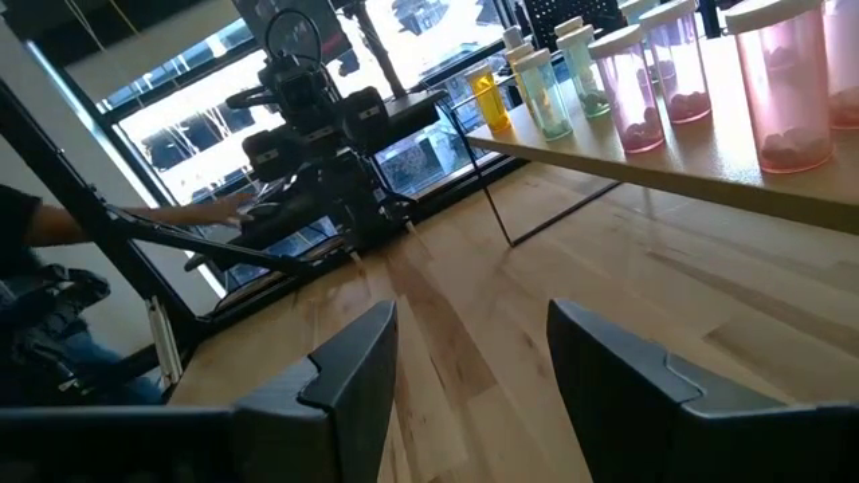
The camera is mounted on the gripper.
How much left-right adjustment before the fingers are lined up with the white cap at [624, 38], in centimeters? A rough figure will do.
8 centimeters to the right
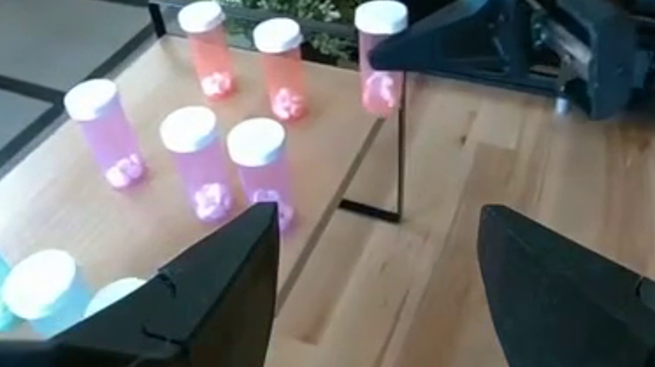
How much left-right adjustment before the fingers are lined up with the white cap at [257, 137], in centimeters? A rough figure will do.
5 centimeters to the left
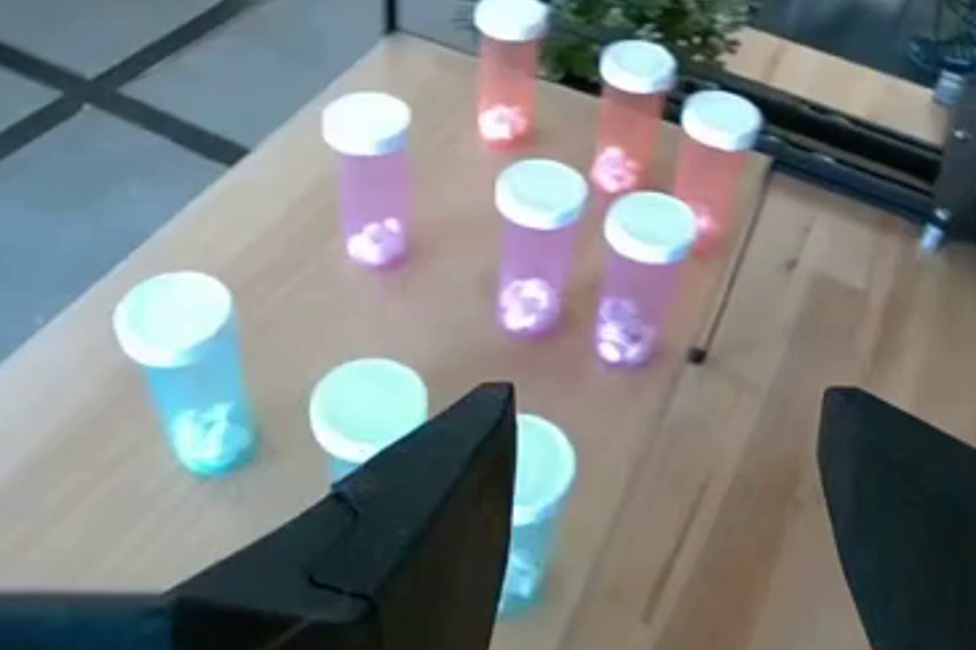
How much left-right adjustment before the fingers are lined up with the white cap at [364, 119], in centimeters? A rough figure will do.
9 centimeters to the left
